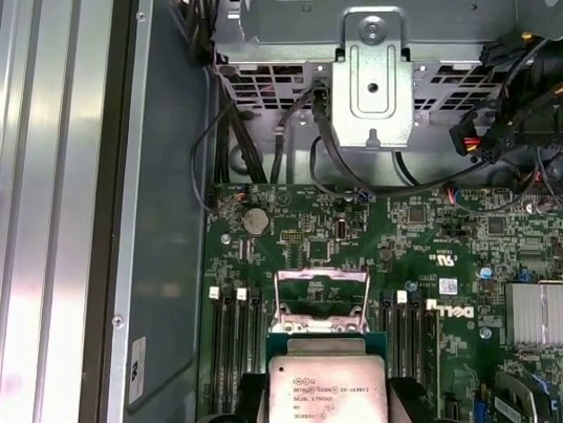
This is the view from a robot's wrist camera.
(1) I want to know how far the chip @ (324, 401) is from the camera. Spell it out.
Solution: fourteen centimetres
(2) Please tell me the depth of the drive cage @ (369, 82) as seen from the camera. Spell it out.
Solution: twenty-four centimetres
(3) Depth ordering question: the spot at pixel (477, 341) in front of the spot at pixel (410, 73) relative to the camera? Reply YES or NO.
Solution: NO
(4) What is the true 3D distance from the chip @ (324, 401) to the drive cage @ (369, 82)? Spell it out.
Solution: eighteen centimetres
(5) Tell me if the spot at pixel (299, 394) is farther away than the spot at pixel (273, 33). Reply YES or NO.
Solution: NO
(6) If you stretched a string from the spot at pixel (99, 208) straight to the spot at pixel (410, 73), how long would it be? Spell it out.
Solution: nineteen centimetres
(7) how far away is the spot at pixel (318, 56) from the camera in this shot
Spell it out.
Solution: twenty-five centimetres
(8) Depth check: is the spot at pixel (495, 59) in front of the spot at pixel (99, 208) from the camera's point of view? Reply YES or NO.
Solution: NO
